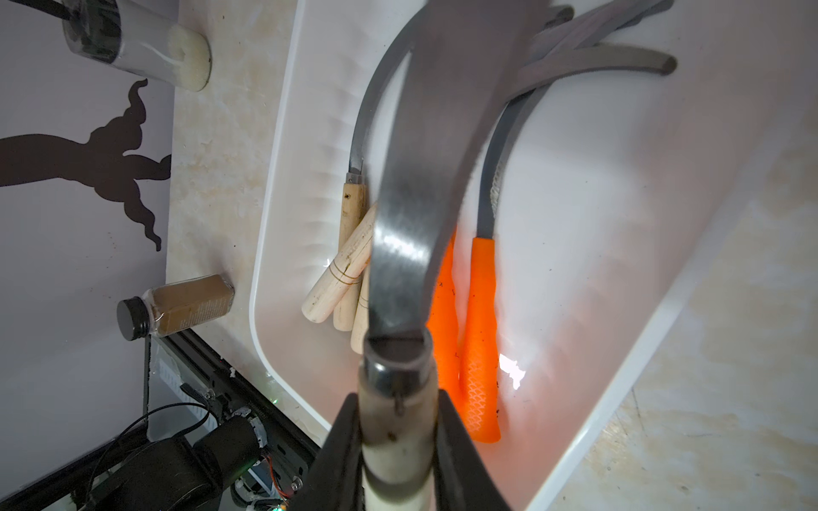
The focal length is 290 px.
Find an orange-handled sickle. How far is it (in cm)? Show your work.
Position in the image: (478, 357)
Opposite edges: (475, 237), (480, 441)
Apparent size = √((480 - 475)² + (441 - 237)²) = 204 px
Physical size ≈ 14.7 cm
Depth = focal length × physical size / apparent size = 290 × 14.7 / 204 = 20.9 cm
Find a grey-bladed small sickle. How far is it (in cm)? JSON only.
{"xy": [583, 24], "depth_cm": 16.8}
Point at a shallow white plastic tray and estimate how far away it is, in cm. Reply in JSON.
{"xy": [632, 182], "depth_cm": 16.9}
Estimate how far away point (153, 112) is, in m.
0.432
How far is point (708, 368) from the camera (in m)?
0.170
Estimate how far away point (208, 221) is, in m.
0.397
